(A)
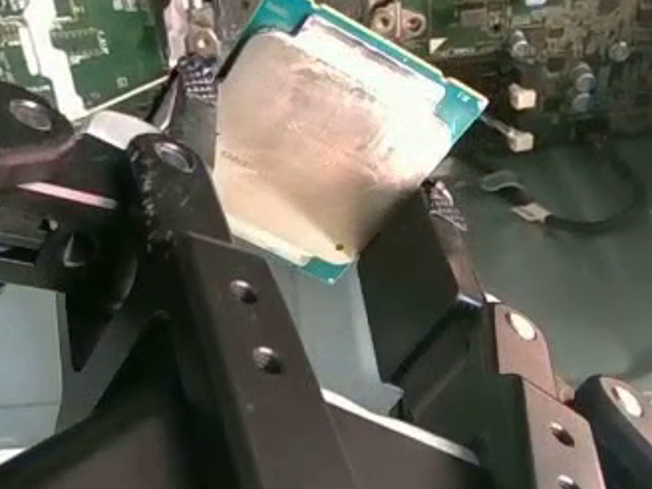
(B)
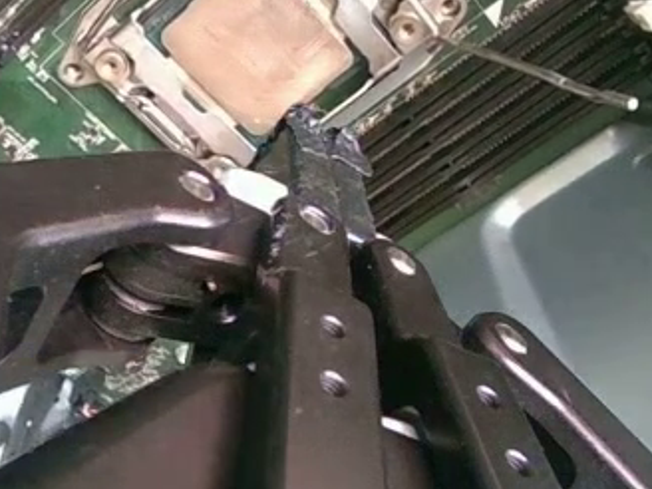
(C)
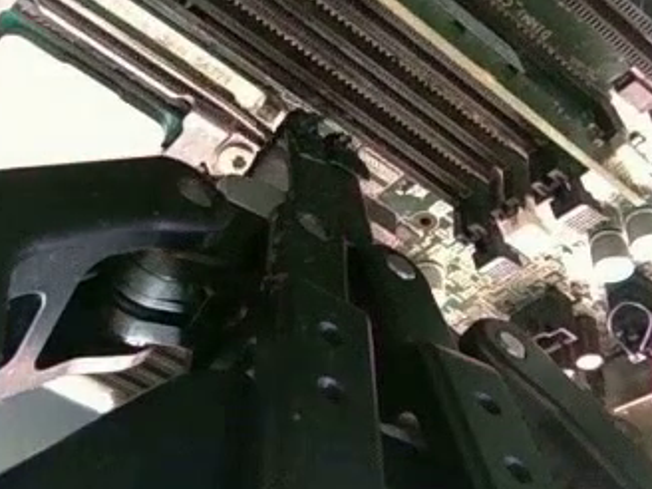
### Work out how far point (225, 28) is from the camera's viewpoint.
14.8 centimeters

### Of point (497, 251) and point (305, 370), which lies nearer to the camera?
point (305, 370)

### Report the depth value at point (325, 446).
7.4 centimeters

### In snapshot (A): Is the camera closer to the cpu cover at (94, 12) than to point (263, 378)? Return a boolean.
false

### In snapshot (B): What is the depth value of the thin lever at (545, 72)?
23.3 centimeters

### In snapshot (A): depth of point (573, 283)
28.8 centimeters

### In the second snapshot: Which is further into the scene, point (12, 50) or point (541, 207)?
point (541, 207)

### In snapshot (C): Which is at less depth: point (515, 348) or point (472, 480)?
point (472, 480)

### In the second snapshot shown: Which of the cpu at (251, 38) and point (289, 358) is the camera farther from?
the cpu at (251, 38)

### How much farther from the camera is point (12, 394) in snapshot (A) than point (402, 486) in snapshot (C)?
17.5 centimeters

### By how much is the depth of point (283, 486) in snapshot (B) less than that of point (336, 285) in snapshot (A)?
22.4 centimeters

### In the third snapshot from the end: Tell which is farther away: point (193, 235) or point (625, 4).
point (625, 4)

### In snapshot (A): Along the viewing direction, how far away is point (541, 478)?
8.7 centimeters

